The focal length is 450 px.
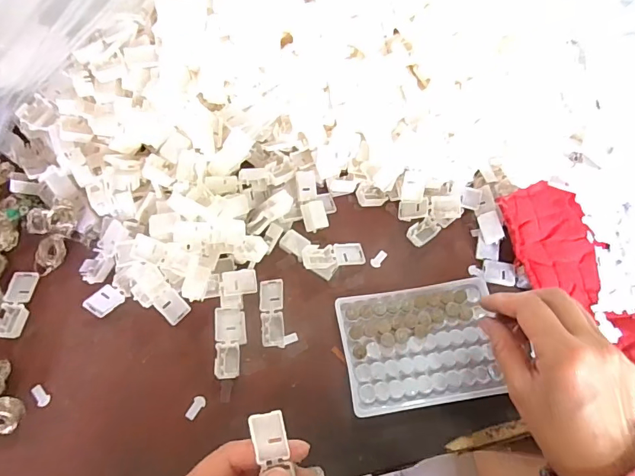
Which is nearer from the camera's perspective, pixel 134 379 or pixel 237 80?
pixel 134 379

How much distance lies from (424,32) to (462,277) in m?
0.22

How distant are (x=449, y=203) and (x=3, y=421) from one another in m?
0.39

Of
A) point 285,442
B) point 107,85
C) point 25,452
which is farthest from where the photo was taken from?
point 107,85

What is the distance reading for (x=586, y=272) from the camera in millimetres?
387

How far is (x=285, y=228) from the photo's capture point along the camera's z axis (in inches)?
16.15

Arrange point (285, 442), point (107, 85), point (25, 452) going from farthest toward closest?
point (107, 85) > point (25, 452) > point (285, 442)

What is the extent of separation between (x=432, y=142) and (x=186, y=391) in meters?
0.30

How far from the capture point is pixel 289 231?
15.85 inches

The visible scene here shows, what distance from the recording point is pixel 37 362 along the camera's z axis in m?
0.36

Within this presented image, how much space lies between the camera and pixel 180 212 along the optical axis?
0.37m

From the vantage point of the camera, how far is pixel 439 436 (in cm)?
34.3

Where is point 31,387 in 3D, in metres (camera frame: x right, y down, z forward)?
(-0.224, 0.117, 0.353)

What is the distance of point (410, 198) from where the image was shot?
40.5cm

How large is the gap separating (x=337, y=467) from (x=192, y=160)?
0.879ft

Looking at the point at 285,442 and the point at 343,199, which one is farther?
the point at 343,199

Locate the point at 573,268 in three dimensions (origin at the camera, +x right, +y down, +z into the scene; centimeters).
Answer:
(21.8, 2.6, 38.5)

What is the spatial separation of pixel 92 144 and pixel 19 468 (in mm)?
259

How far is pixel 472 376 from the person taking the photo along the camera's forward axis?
358 millimetres

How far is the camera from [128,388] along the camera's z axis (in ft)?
1.16

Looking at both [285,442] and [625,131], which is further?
[625,131]

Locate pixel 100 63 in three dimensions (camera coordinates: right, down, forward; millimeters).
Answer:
(-180, -145, 377)

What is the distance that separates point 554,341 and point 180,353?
27.3 centimetres
